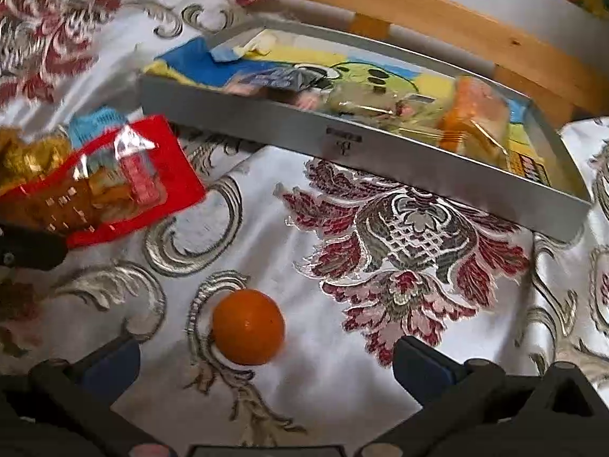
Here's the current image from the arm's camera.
If the arm slides the orange packet near (475, 118) to the right in the image, does that move it toward or away from the small orange near (247, 326)? -> Away from
If I'm looking into the lens and want the small orange near (247, 326) moved next to the orange packet near (475, 118), do I move it to my right or left? -> Left
